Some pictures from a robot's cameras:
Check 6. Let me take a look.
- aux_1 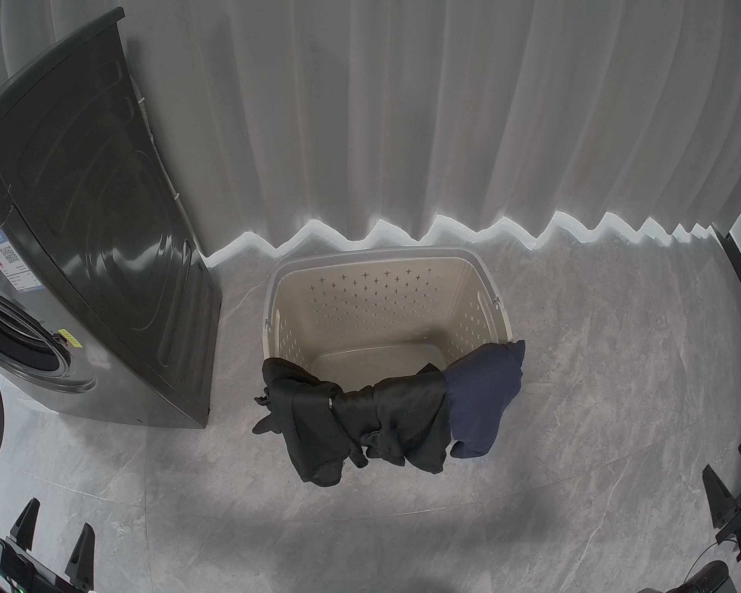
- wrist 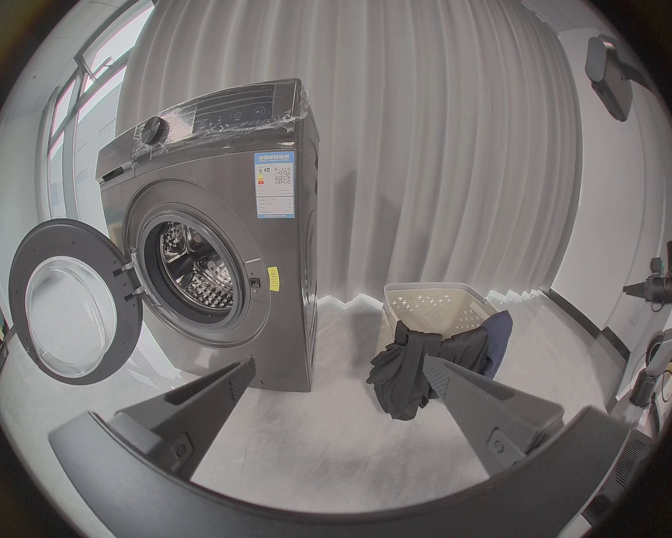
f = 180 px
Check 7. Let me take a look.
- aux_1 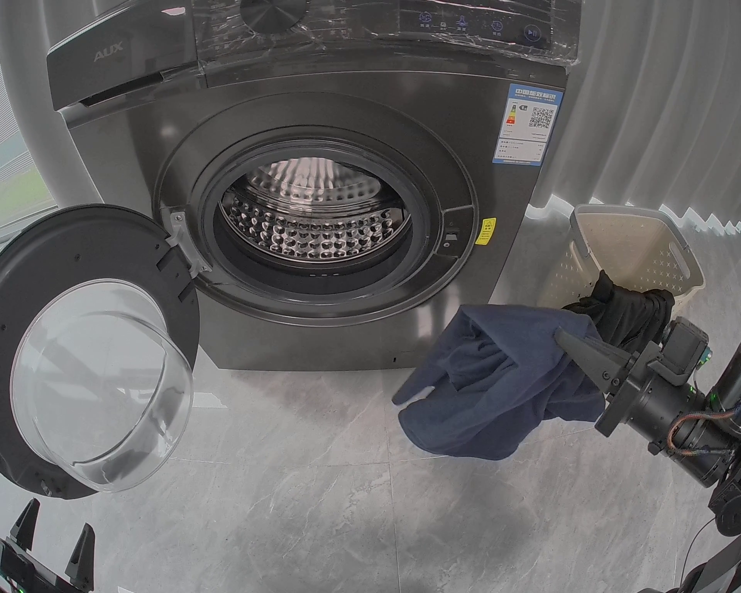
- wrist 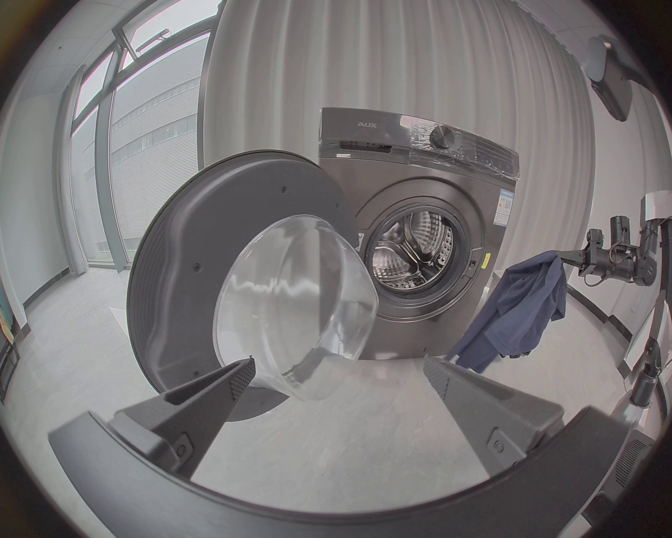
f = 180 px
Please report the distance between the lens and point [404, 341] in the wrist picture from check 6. Roughly 41.3 centimetres.
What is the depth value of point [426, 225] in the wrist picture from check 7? About 76.1 centimetres.
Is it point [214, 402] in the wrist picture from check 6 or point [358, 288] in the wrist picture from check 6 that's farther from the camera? Point [358, 288] in the wrist picture from check 6 is further away.
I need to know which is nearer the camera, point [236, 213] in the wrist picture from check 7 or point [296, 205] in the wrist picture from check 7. Point [236, 213] in the wrist picture from check 7 is in front.
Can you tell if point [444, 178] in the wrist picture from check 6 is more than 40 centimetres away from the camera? yes
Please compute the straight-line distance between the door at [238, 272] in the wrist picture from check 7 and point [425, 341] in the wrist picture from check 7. Close to 73.5 centimetres.
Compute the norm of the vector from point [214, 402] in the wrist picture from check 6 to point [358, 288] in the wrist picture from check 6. The distance is about 109.1 centimetres.
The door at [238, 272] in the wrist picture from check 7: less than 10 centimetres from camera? no
